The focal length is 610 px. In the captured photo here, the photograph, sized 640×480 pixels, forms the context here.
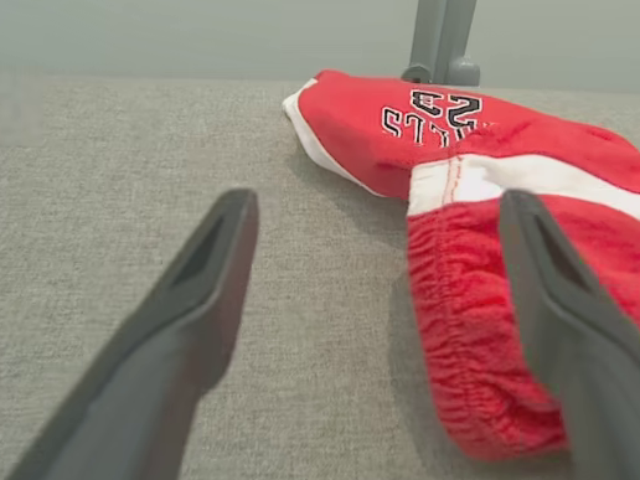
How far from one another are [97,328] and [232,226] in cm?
12.6

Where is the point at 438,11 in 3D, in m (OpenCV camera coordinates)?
(0.122, -0.234, 0.598)

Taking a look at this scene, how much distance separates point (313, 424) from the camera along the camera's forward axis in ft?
0.610

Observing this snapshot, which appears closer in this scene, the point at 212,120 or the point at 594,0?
the point at 212,120

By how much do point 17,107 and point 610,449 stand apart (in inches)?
12.17

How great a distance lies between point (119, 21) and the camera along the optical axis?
58.2 cm

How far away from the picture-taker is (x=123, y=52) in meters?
0.603

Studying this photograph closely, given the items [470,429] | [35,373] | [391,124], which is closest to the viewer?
[470,429]

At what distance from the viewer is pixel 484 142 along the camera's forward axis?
0.753 ft

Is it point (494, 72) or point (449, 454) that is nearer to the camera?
point (449, 454)

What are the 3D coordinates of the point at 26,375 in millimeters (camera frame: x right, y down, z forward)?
(-88, 40, 193)

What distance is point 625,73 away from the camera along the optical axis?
66.7 cm

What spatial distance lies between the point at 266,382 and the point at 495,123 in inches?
5.34

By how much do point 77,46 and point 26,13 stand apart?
0.173 ft

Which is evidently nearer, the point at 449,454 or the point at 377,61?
the point at 449,454

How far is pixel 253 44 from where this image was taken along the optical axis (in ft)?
1.993

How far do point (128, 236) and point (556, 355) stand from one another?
7.43 inches

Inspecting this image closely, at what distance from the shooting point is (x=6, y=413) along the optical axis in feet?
0.601

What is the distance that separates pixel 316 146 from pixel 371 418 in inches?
4.87

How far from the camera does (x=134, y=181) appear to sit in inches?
10.38

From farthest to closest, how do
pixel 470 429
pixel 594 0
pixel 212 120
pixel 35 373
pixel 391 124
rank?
pixel 594 0 → pixel 212 120 → pixel 391 124 → pixel 35 373 → pixel 470 429

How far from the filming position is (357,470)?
0.581 ft

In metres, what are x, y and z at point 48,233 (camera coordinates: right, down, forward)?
(-0.102, -0.003, 0.236)
